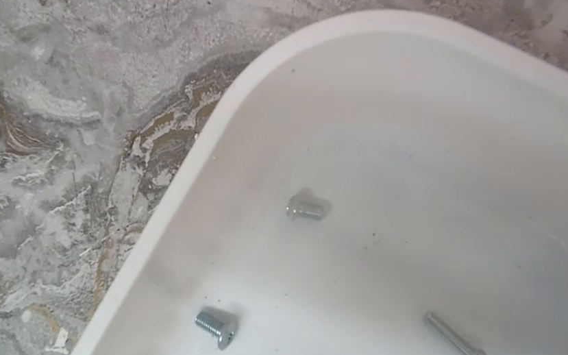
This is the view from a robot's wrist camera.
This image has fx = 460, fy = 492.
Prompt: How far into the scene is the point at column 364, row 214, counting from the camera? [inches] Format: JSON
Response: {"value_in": 7.4}

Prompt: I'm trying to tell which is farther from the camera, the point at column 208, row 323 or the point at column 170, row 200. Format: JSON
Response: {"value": "point at column 208, row 323"}

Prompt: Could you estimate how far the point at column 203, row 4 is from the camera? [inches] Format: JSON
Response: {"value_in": 8.3}

